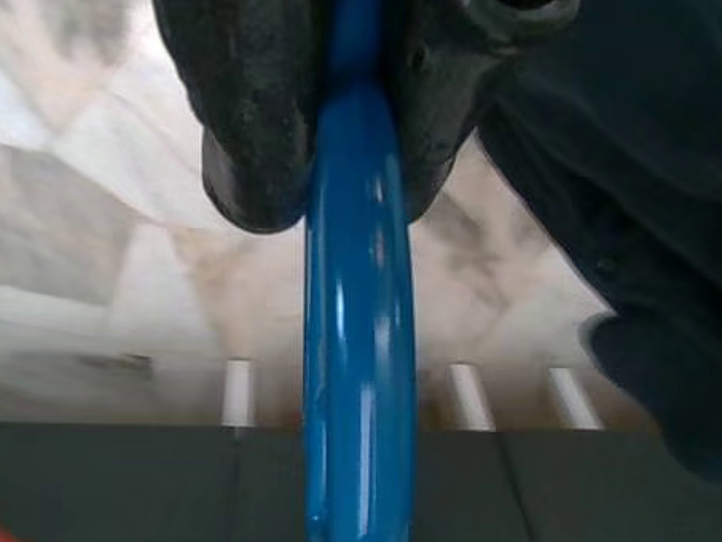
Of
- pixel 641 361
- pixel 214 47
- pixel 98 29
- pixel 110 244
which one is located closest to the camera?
pixel 214 47

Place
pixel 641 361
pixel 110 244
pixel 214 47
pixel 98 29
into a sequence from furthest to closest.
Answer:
pixel 110 244 > pixel 98 29 > pixel 641 361 > pixel 214 47

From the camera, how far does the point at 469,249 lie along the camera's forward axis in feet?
3.330

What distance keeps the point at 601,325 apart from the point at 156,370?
38.53 inches

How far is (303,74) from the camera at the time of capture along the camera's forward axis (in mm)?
63

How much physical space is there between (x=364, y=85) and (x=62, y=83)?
81.5cm

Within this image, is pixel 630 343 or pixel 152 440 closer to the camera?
pixel 630 343

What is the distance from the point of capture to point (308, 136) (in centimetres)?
7.1

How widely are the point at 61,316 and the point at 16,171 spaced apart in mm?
277

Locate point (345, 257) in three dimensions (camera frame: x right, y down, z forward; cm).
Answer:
(-0.2, -0.1, 6.2)

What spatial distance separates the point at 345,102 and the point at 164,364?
1118 mm

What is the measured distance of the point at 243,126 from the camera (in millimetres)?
67

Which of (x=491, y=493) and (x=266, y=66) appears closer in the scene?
(x=266, y=66)

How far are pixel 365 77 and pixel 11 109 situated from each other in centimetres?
85.6

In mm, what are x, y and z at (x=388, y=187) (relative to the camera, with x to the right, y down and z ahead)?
(3, -8, 63)

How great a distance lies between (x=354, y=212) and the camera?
6.2 centimetres

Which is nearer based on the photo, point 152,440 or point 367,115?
point 367,115

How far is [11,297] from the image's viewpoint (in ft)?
3.176

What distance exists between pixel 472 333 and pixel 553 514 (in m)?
0.358

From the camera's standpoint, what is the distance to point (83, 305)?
99.7 centimetres

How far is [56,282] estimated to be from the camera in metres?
0.960

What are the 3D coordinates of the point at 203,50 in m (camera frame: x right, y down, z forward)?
(-0.015, -0.021, 0.060)

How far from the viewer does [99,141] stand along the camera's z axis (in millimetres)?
816
